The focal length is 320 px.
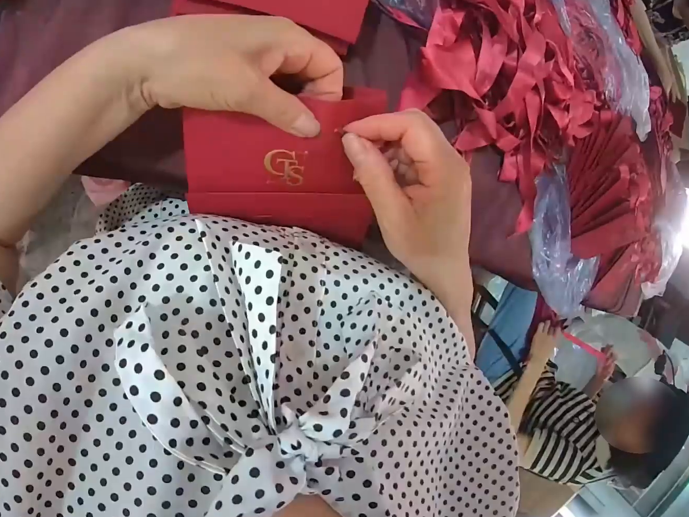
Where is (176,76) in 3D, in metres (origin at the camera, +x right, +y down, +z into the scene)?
(-0.073, -0.084, 0.113)

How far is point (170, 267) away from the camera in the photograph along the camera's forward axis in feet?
0.465

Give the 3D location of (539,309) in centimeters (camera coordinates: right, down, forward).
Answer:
(60.8, 15.5, 84.5)

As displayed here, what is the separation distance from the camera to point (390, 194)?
7.11 inches

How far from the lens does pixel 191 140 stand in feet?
0.579

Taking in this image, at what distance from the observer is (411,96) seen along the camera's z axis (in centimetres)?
21.7

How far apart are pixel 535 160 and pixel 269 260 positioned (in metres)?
0.337

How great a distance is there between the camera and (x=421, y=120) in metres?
0.161

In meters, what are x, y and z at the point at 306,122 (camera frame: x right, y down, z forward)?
(-0.019, -0.076, 0.166)

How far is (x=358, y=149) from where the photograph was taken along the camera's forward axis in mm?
177

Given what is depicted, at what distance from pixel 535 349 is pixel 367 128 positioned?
2.676ft

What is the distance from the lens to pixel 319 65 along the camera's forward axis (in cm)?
15.0

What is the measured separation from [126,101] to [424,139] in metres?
0.159

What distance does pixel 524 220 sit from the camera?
1.182ft

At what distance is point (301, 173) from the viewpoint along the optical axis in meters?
0.201
